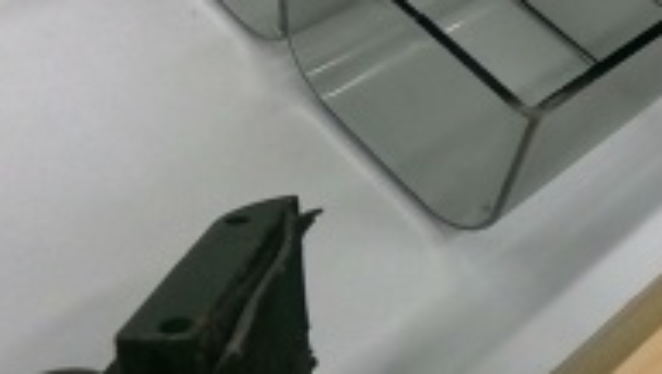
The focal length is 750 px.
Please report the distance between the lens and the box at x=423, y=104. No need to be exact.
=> Maybe 13cm.
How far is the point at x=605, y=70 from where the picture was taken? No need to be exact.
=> Depth: 11cm.
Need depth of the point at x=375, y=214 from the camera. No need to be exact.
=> Its depth is about 15cm.
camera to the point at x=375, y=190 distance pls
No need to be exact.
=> Estimated at 15cm.
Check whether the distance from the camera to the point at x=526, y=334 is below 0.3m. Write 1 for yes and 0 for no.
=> 1
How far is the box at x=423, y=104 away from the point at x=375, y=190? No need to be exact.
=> 3cm
